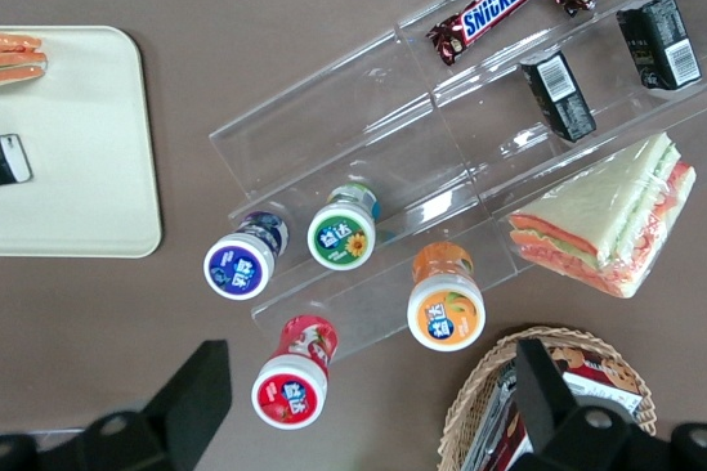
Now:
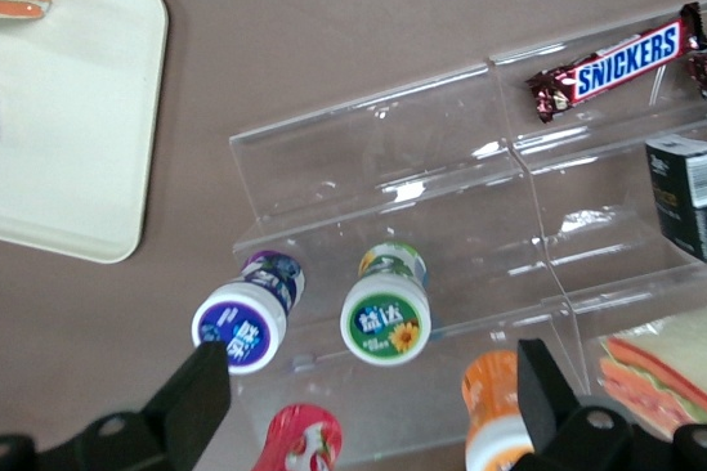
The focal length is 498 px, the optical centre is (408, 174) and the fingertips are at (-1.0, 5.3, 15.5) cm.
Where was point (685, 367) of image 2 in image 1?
[552, 216]
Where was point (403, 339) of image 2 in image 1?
[356, 246]
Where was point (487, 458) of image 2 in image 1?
[418, 304]
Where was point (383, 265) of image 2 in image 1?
[337, 200]
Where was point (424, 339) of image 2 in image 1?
[371, 243]
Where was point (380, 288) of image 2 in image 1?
[331, 213]
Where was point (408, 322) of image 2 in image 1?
[356, 233]
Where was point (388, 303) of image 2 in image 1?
[338, 222]
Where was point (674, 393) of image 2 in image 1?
[548, 237]
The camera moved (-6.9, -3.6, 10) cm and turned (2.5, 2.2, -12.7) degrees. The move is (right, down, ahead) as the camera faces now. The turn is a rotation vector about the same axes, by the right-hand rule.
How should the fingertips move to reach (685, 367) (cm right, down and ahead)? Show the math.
Match in image 1: (552, 216)
Lens distortion: small
Without the rotation = (552, 216) rotated by (-2.5, -2.2, 12.7) degrees = (517, 266)
Shift in x = 517 − 685 = -168 px
Pixels from centre = 517 − 408 = 109 px
Depth = (focal length × move right − pixels from centre × move ahead) / shift = (498 × (-6.9) − 109 × 10) / (-168) = (-3436.2 − 1090) / (-168) = -4526.2 / (-168) = 26.9 cm
Right of the camera ≈ 15.1 cm
Down from the camera ≈ 10.6 cm
From the fingertips = (right, down, depth) − fingertips = (15.1, 10.6, 26.9) − (-1.0, 5.3, 15.5) = (16.1, 5.3, 11.4) cm
Is that point where the fingertips would close? no
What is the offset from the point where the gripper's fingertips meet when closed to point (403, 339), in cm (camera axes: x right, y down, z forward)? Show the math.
Match in image 1: (356, 246)
Lens distortion: small
Without the rotation = (356, 246) rotated by (-2.5, -2.2, 12.7) degrees = (319, 253)
Shift in y = 253 − 339 = -86 px
Pixels from centre = 253 − 174 = 79 px
Depth = (focal length × move down − pixels from centre × move ahead) / shift = (498 × (-3.6) − 79 × 10) / (-86) = (-1792.8 − 790) / (-86) = -2582.8 / (-86) = 30.0 cm
Right of the camera = (x − centre x) × depth / focal length = (403 − 408) × 30.0 / 498 = -0.3 cm
Down from the camera = (y − centre y) × depth / focal length = (339 − 174) × 30.0 / 498 = 9.9 cm
From the fingertips = (right, down, depth) − fingertips = (-0.3, 9.9, 30.0) − (-1.0, 5.3, 15.5) = (0.7, 4.6, 14.5) cm
Is that point where the fingertips would close? no
